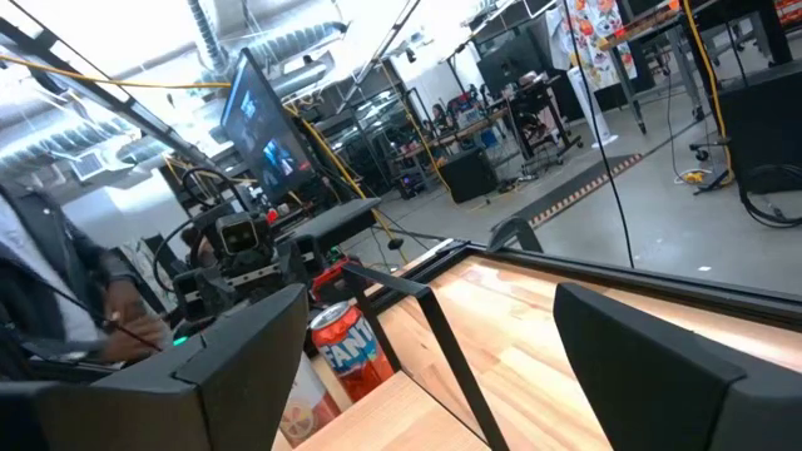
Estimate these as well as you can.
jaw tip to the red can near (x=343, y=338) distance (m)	0.371
